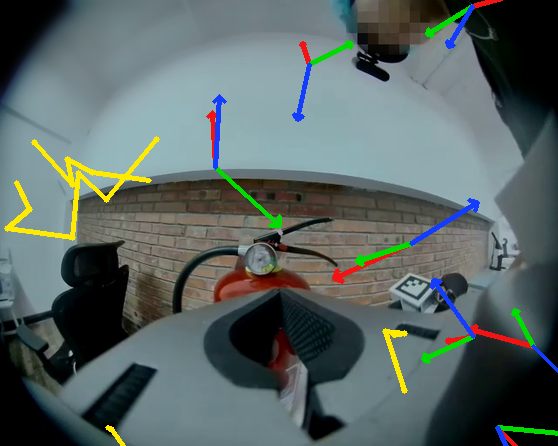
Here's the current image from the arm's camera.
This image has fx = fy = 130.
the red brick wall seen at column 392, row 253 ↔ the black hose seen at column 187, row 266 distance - 807 mm
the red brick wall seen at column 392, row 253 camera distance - 537 mm
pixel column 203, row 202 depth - 563 mm
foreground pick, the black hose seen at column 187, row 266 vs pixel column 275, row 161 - the black hose seen at column 187, row 266
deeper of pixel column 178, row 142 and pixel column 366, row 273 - pixel column 366, row 273
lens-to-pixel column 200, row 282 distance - 530 mm
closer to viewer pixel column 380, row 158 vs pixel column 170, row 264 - pixel column 380, row 158
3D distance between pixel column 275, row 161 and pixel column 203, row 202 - 383 mm
